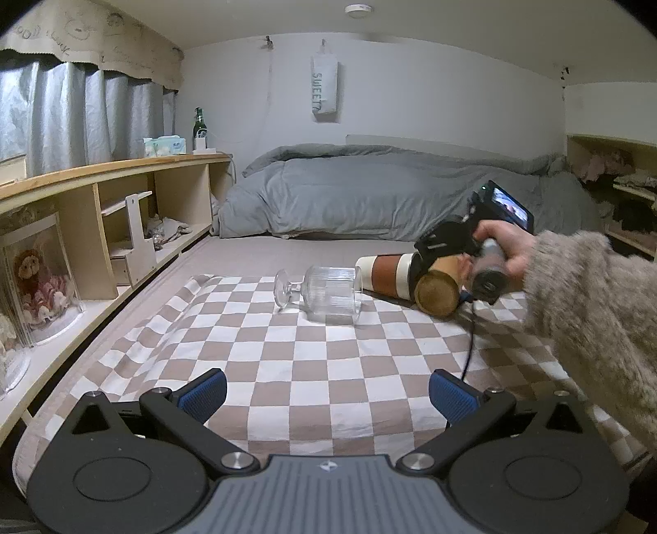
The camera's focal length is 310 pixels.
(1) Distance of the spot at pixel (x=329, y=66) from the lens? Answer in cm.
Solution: approximately 110.3 centimetres
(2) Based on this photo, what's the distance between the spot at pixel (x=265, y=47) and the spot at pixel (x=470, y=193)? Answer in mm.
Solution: approximately 1219 millimetres
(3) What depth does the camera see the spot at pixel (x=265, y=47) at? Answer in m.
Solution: approximately 1.107 metres
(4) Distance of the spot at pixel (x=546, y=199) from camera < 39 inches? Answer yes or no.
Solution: no
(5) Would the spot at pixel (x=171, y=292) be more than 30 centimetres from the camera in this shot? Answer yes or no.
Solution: yes
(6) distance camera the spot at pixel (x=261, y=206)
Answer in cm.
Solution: approximately 106.6 centimetres
